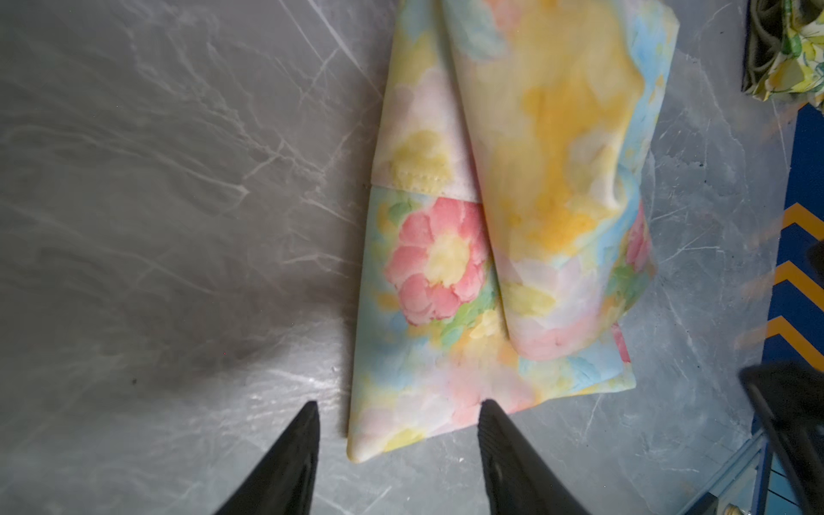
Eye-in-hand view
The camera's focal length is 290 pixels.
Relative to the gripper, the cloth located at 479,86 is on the right.
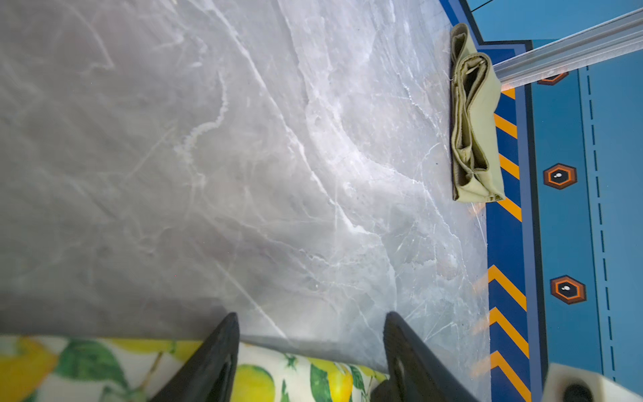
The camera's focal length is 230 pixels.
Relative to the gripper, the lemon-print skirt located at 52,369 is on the left.
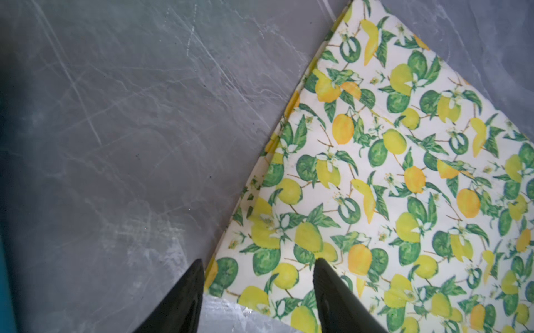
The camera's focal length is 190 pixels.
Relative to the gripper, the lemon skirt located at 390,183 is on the right.
